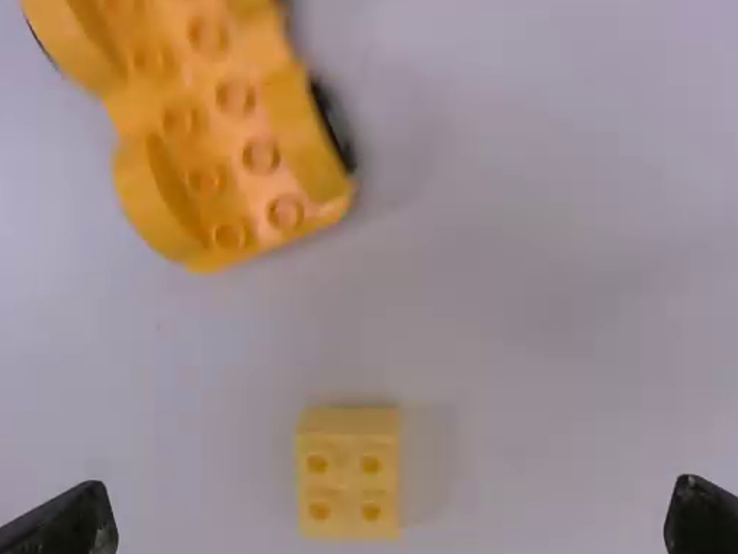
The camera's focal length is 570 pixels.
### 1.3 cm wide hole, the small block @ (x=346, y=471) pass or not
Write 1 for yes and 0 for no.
0

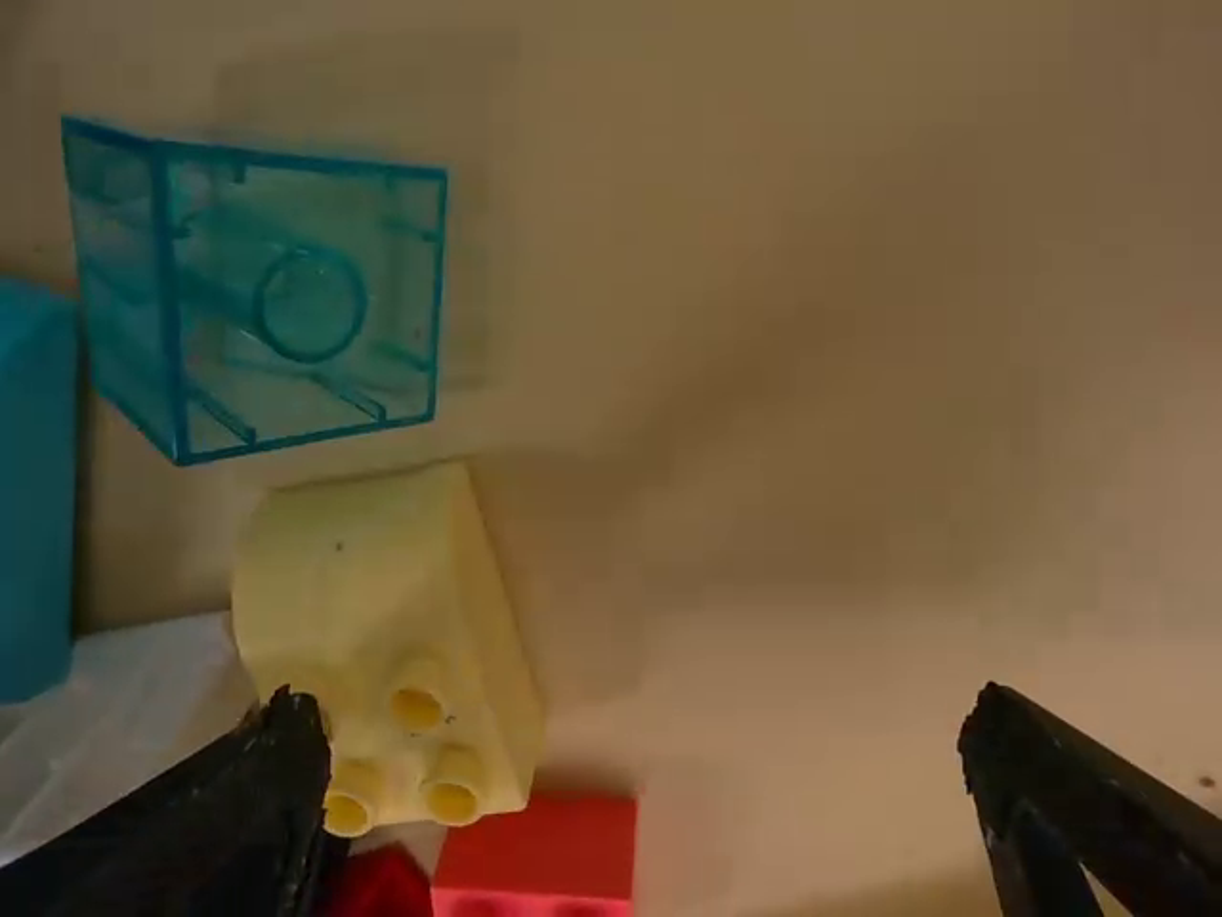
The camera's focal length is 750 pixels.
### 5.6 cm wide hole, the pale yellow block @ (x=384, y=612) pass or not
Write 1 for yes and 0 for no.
1

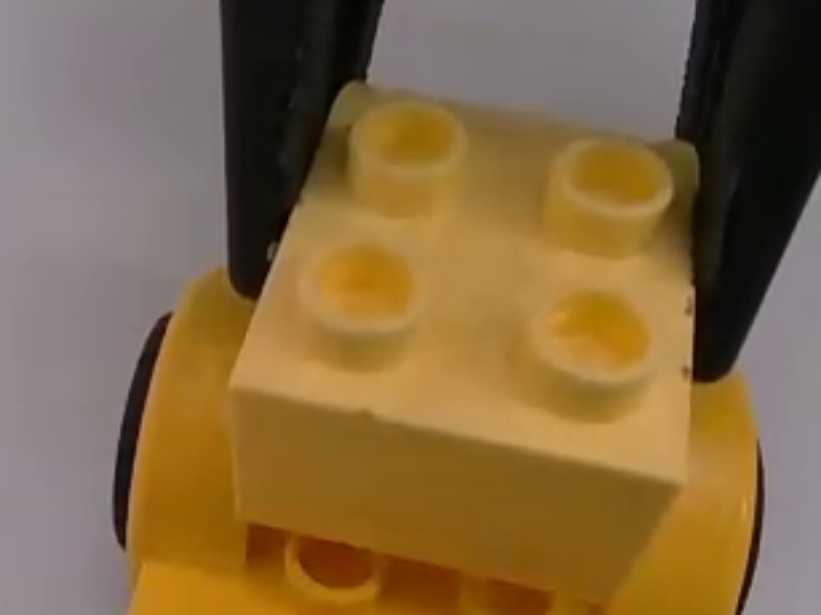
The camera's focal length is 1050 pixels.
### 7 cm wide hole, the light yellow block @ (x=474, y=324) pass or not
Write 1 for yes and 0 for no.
1

